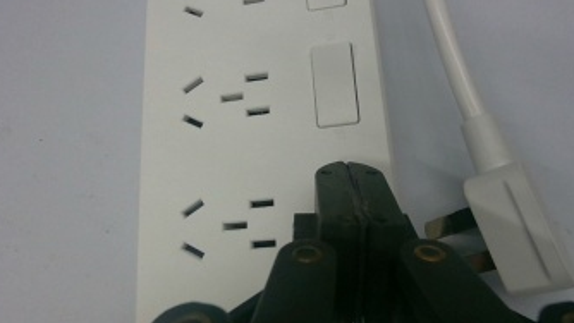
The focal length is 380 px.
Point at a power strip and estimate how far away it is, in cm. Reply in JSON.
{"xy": [263, 95], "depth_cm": 12.6}
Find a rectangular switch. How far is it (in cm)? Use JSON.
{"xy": [332, 57], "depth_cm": 12.5}
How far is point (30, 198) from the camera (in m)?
0.16
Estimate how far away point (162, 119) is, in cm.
13.2
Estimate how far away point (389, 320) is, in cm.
7.7
